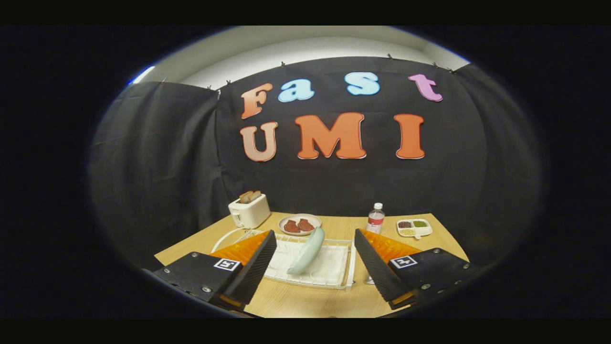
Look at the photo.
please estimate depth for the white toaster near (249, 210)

25.3 inches from the camera.

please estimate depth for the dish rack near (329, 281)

14.1 inches from the camera.

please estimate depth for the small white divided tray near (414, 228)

22.0 inches from the camera.

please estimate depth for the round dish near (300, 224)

27.9 inches from the camera.

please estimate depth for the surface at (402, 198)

28.2 inches from the camera.

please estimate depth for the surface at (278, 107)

29.7 inches from the camera.

